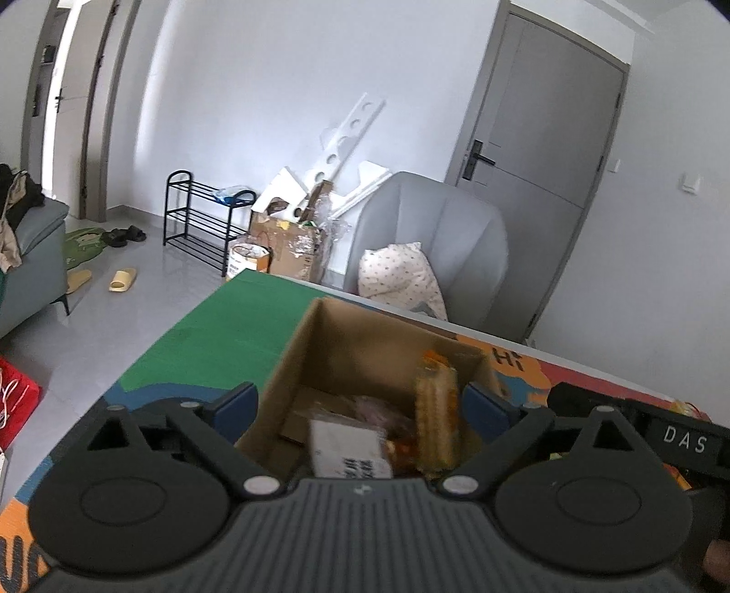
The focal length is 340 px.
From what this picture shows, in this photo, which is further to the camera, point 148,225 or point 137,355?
point 148,225

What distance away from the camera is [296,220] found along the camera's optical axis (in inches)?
69.35

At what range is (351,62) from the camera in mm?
1542

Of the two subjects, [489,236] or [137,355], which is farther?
[137,355]

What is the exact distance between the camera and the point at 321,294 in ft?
1.673

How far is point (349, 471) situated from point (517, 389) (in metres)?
0.322

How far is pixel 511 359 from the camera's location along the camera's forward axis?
19.22 inches

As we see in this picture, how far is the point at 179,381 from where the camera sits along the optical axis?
0.282 meters

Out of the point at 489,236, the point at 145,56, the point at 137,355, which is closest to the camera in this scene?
the point at 489,236

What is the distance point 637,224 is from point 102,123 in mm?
3335

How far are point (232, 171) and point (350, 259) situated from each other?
4.631 feet

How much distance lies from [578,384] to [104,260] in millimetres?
2322

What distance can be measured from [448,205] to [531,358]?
0.653 metres

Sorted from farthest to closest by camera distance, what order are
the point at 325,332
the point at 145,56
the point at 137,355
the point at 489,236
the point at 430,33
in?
1. the point at 145,56
2. the point at 430,33
3. the point at 137,355
4. the point at 489,236
5. the point at 325,332

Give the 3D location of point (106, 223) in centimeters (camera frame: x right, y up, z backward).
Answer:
(-195.8, 62.8, -201.8)

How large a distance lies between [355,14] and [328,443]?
2.114 meters

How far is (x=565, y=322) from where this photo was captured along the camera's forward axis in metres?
1.625

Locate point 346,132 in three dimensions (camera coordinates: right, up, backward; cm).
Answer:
(-7.9, 93.1, -166.3)

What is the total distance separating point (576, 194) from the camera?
5.298 ft

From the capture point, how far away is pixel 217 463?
0.214 feet

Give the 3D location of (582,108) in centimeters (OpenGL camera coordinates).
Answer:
(126.2, 112.3, -139.4)

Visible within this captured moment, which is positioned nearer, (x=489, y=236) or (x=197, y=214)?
(x=489, y=236)

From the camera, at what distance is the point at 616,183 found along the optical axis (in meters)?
1.356
